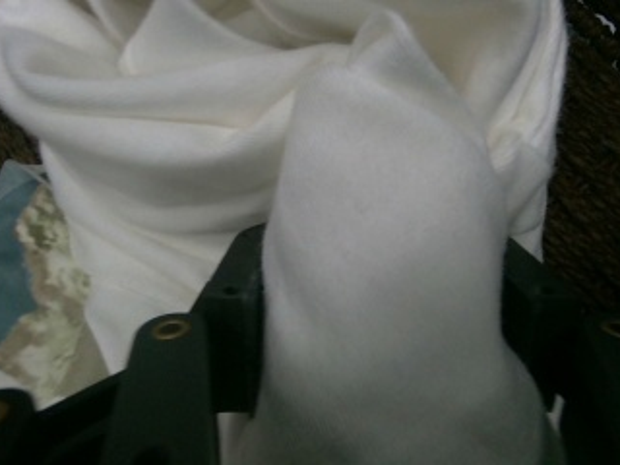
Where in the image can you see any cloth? (384, 175)
